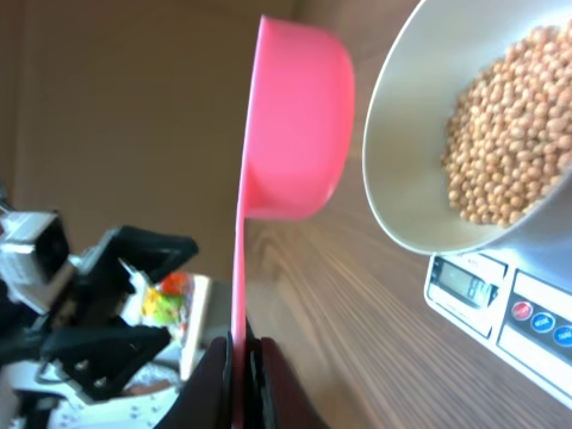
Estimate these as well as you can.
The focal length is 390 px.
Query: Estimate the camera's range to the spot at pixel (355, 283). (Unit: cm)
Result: roughly 47.5 cm
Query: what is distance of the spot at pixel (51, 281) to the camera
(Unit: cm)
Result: roughly 27.4 cm
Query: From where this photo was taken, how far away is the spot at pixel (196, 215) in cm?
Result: roughly 99.5 cm
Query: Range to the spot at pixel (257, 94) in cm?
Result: roughly 11.5 cm
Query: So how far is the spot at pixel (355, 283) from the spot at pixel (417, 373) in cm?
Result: roughly 13.7 cm
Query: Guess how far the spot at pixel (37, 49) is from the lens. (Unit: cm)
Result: roughly 81.1 cm
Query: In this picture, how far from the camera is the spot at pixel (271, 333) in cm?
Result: roughly 73.0 cm
